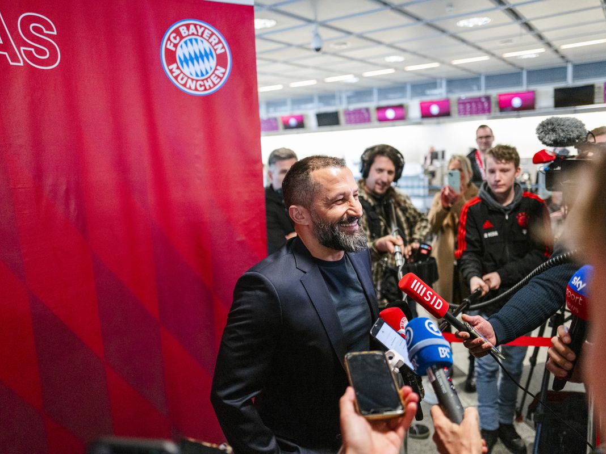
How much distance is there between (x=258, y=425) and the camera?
1398 mm

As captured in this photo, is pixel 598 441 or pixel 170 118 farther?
pixel 170 118

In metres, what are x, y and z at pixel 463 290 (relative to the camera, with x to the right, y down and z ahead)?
(1.19, 0.47, 3.29)

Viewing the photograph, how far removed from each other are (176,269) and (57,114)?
772 millimetres

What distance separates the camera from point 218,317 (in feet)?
7.09

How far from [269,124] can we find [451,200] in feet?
33.9

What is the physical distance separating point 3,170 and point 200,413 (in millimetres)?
1359

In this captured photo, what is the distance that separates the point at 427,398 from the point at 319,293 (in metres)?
2.21

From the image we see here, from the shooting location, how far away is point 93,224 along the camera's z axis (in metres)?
1.76

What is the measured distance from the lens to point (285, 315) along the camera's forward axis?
4.70 feet

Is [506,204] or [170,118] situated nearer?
[170,118]

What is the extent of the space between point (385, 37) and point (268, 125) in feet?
23.1

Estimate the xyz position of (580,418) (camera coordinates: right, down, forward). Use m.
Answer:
(1.10, 0.76, 1.75)

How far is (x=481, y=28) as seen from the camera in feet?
20.0

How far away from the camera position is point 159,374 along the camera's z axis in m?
2.00

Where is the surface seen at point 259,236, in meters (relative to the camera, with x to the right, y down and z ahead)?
(-0.22, 0.05, 2.23)

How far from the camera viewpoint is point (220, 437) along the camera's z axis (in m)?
2.20

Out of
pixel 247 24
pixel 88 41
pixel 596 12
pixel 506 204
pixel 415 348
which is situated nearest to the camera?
pixel 415 348

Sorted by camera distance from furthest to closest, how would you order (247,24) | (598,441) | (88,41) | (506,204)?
(506,204) > (247,24) > (88,41) > (598,441)

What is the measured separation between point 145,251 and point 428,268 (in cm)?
166

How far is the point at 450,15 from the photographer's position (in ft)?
18.0

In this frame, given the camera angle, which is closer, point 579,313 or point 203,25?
point 579,313

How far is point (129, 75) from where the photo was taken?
5.89 ft
